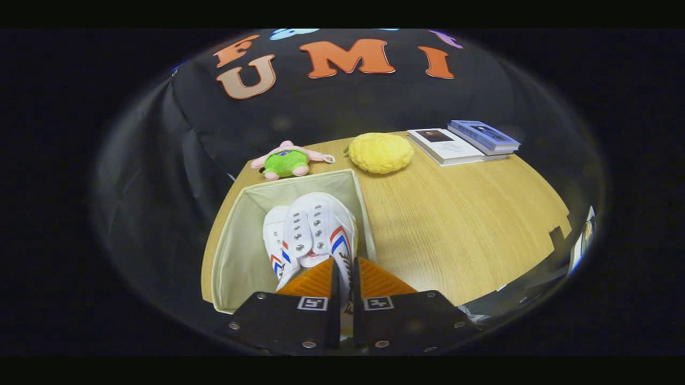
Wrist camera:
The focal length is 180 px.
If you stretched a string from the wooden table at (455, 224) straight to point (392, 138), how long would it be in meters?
0.287
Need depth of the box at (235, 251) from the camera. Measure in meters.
0.214
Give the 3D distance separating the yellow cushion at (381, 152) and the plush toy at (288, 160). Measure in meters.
0.248
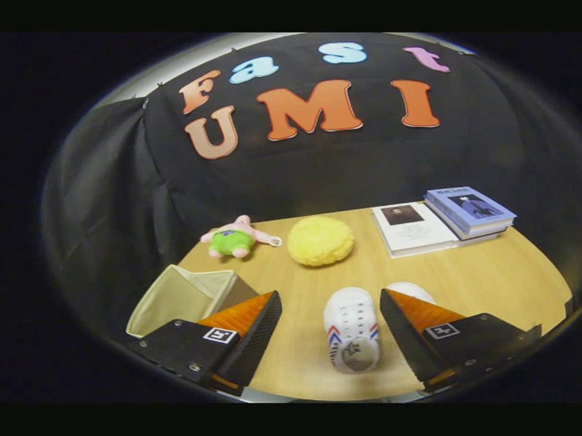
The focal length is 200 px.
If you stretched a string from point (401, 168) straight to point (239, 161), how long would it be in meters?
0.671
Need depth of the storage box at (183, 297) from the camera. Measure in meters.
0.332
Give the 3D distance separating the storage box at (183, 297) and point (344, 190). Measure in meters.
0.701
